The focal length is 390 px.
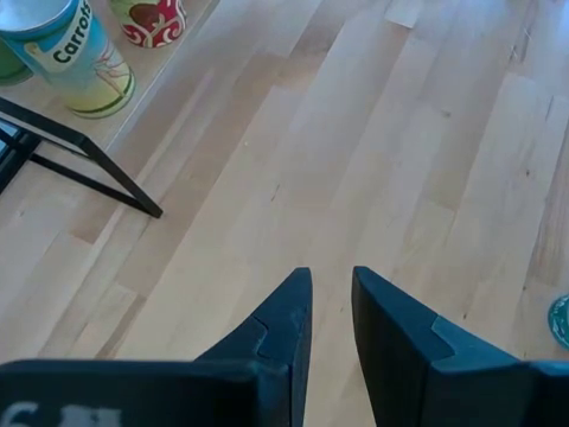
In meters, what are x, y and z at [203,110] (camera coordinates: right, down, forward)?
(-0.108, -0.137, 0.516)

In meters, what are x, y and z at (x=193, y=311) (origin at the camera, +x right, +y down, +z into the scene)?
(-0.101, 0.109, 0.427)

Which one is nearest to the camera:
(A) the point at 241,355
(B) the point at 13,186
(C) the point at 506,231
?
(A) the point at 241,355

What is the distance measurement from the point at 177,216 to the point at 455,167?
1.144 ft

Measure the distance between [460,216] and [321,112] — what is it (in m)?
0.219

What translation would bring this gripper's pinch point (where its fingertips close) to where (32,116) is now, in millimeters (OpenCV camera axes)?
(-213, -97, 199)

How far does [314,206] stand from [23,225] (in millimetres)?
355

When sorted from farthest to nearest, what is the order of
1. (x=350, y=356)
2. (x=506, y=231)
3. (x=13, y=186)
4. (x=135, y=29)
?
1. (x=13, y=186)
2. (x=506, y=231)
3. (x=350, y=356)
4. (x=135, y=29)

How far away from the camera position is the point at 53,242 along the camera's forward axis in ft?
1.513

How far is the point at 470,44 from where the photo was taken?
0.538 m

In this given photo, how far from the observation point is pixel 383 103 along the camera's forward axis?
509 mm

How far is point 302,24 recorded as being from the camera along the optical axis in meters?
0.561

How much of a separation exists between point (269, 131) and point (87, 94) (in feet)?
0.767

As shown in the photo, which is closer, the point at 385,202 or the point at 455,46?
the point at 385,202

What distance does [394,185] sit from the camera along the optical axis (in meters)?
0.469

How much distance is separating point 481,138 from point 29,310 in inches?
22.94

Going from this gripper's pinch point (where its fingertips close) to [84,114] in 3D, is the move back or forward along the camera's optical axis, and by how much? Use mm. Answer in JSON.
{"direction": "forward", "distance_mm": 230}

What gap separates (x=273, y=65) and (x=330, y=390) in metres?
0.420

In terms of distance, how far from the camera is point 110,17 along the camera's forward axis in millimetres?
383

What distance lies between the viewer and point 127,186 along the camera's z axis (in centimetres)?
38.2

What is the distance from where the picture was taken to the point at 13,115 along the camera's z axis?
0.310m

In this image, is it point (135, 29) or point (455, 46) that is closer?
point (135, 29)

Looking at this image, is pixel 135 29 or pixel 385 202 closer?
pixel 135 29

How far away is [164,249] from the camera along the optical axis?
45.3cm

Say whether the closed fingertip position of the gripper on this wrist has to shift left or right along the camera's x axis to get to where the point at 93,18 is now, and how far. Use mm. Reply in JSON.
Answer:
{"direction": "left", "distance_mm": 155}

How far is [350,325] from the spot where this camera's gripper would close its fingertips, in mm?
328

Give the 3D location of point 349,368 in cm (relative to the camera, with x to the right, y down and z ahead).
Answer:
(6.8, 16.3, 40.0)
